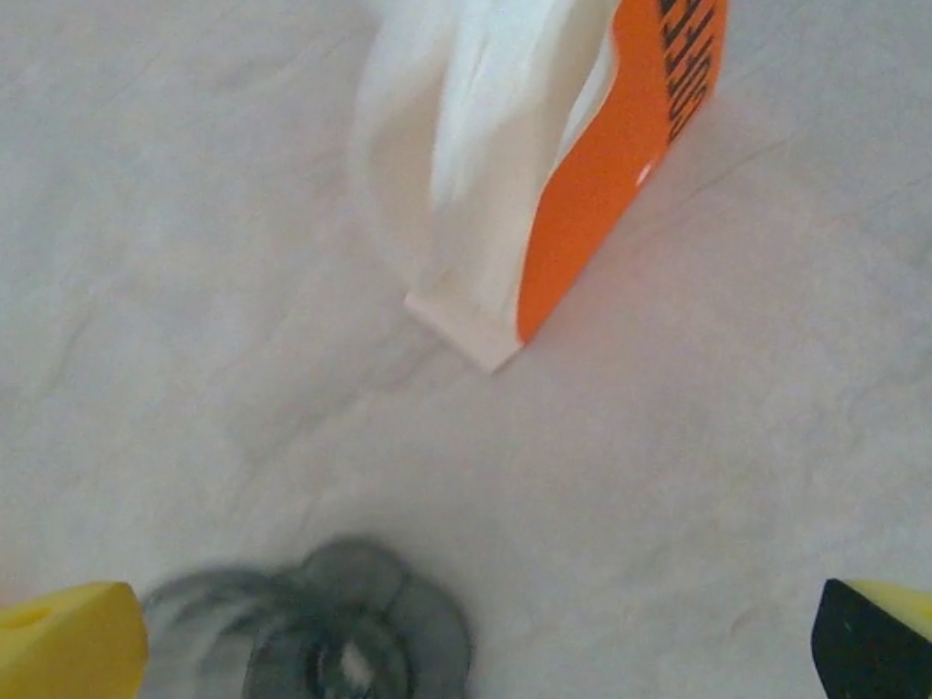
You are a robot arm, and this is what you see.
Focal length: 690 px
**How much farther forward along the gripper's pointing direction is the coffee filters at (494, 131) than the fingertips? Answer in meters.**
0.103 m

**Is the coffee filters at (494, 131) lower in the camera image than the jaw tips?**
no

